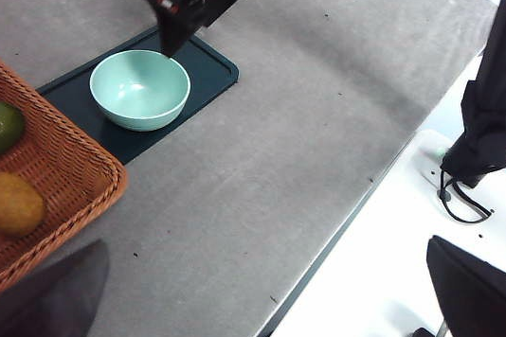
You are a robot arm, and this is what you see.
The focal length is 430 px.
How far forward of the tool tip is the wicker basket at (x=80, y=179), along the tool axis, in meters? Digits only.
0.345
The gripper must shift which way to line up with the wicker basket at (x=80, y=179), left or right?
left
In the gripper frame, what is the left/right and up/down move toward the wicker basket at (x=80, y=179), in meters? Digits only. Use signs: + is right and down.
[-0.218, 0.138]
